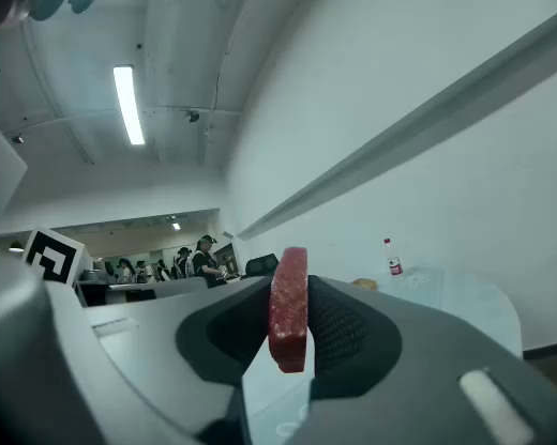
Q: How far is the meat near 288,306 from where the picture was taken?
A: 9.4 cm
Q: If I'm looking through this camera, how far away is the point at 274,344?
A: 8.3 cm
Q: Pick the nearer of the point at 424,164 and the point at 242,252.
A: the point at 424,164
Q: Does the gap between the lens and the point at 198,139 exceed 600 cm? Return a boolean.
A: false
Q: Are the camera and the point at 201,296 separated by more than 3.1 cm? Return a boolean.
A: true
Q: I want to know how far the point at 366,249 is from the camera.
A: 101.5 cm
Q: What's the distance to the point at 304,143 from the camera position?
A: 110.6 cm
